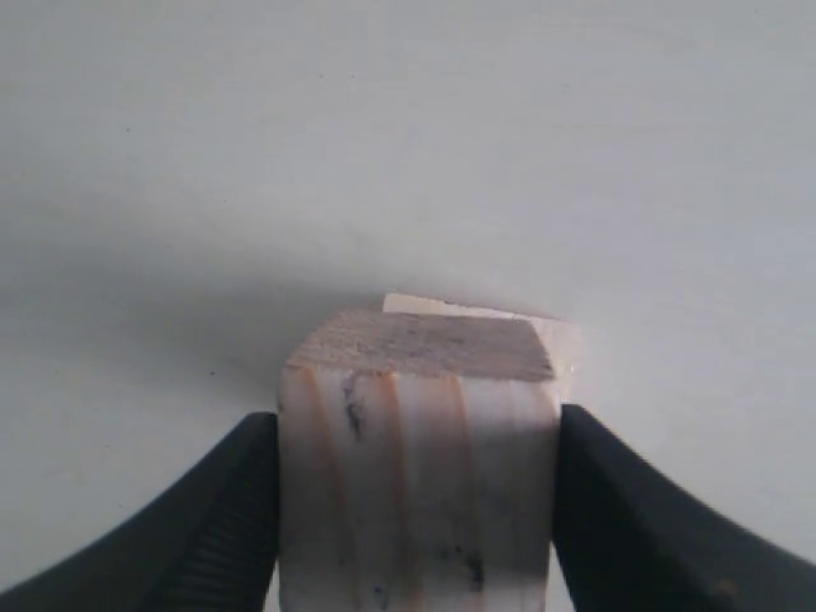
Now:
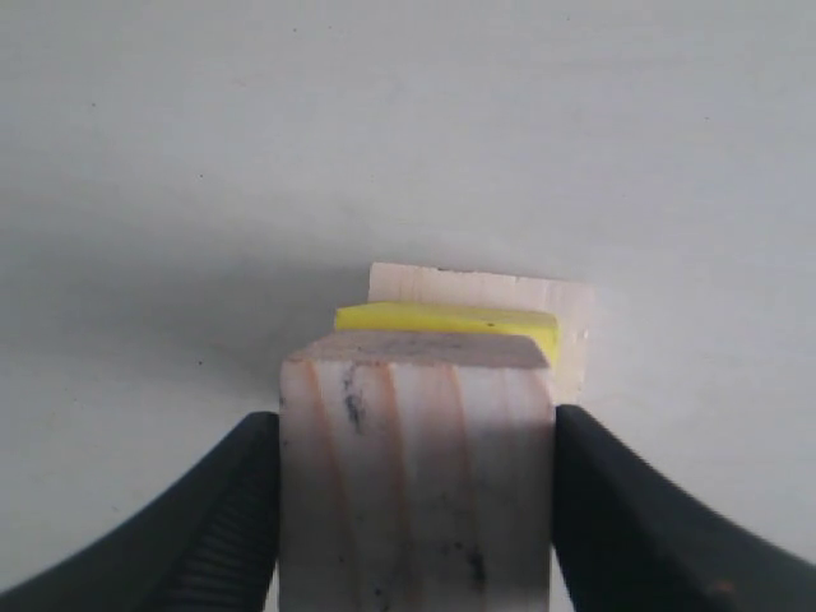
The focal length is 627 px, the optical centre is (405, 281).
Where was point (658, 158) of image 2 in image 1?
[644, 213]
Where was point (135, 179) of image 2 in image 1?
[164, 199]
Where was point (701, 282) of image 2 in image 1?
[678, 327]
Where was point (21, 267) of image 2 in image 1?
[48, 274]
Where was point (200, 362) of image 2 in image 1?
[213, 373]
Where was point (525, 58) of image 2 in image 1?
[530, 115]
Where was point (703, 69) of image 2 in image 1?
[687, 137]
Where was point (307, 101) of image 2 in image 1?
[330, 139]
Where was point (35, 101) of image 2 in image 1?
[74, 121]
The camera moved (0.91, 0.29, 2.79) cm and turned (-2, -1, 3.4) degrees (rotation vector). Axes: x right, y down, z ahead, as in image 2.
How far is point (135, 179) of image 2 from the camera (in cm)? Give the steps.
Match in image 1: (164, 199)
Lens distortion: small
Corrected for the turn = (164, 199) rotated by (2, 1, -3.4) degrees = (170, 191)
Disparity in x = 170 − 135 = 35 px
Pixels from centre = 170 − 405 = -235 px
Depth = (focal length × move right − pixels from centre × move ahead) / disparity = (627 × 0.91 − (-235) × 2.79) / 35 = (570.57 − (-655.65)) / 35 = 1226.22 / 35 = 35.0 cm
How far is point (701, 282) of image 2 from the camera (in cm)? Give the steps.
Match in image 1: (678, 327)
Lens distortion: small
Corrected for the turn = (678, 327) rotated by (2, 1, -3.4) degrees = (692, 289)
Disparity in x = 692 − 701 = -9 px, too small to triangulate
Depth ≈ 28.2 cm
